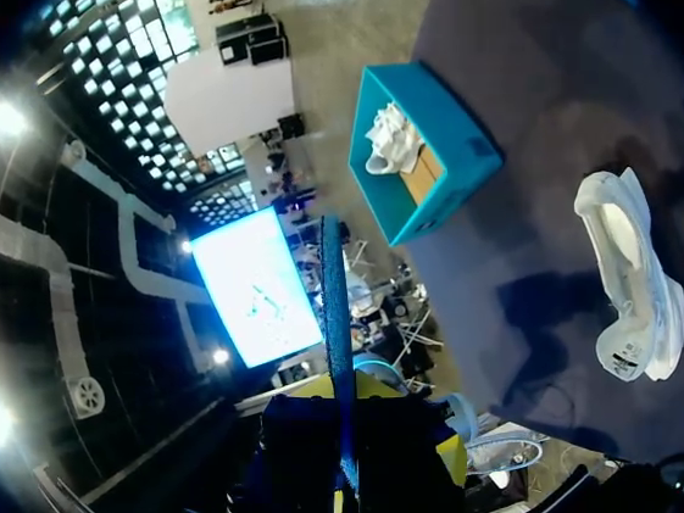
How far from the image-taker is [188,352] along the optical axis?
500.4 centimetres

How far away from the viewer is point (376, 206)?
725mm

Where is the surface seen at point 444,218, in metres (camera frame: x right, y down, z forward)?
(0.257, -0.099, 0.608)

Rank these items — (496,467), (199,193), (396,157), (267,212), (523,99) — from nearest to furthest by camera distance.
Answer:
(523,99) < (396,157) < (496,467) < (267,212) < (199,193)

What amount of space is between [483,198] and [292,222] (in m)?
5.937

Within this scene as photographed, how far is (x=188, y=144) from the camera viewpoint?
483.0 cm

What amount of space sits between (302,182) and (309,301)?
198.71 inches

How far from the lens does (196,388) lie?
15.567 ft

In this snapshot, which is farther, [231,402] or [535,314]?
[231,402]

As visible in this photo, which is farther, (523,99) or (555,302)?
(555,302)

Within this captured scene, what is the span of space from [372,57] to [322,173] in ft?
11.143

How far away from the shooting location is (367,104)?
0.518 meters

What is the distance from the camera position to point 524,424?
46.8 cm

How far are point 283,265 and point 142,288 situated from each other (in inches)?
184.42

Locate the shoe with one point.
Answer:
[629, 277]

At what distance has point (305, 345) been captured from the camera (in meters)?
1.792

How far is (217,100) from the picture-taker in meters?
4.238

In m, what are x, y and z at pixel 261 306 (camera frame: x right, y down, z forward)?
(-0.557, 0.339, 1.691)

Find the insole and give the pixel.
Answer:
(333, 306)
